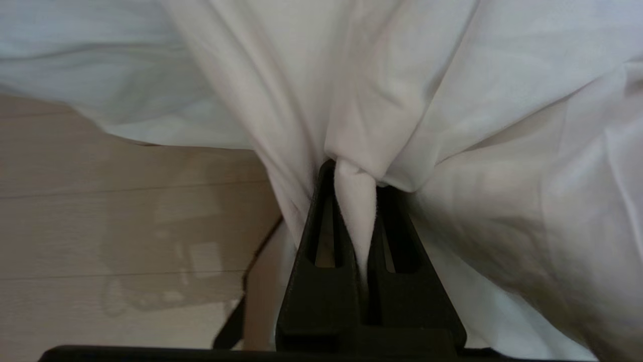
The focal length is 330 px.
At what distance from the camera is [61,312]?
0.749 metres

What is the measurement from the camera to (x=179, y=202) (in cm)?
71.9

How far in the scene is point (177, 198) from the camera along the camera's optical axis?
2.357 ft

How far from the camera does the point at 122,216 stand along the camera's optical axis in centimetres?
72.9

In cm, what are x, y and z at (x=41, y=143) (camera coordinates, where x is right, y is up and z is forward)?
(-63.4, 9.7, 73.3)

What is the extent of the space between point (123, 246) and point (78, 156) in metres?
0.227

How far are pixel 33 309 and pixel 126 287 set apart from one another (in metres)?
0.231

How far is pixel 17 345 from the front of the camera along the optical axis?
759 millimetres

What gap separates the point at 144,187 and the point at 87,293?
0.282m

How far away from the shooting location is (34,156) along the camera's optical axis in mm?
736

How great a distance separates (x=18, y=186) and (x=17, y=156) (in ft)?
0.221

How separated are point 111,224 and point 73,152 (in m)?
0.184

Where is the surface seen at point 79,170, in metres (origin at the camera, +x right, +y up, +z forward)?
(-0.546, 0.034, 0.731)

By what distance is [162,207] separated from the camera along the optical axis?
2.370 ft

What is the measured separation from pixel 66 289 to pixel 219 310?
36.5 centimetres

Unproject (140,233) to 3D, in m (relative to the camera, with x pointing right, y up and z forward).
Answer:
(-0.405, -0.107, 0.729)

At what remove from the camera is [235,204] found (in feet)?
2.332

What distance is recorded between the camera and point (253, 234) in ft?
2.333
